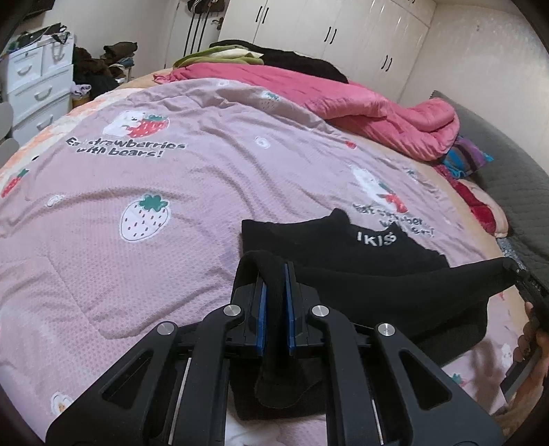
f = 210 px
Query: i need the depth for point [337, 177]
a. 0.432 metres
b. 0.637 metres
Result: a.
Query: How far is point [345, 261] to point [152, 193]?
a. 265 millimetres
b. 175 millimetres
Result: a.
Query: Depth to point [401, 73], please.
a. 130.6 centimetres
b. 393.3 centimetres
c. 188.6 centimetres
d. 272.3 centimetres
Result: c.
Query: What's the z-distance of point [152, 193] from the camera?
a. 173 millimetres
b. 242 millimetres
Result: b.
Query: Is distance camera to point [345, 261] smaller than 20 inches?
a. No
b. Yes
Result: b.
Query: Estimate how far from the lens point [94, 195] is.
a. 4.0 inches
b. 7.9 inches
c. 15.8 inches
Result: b.
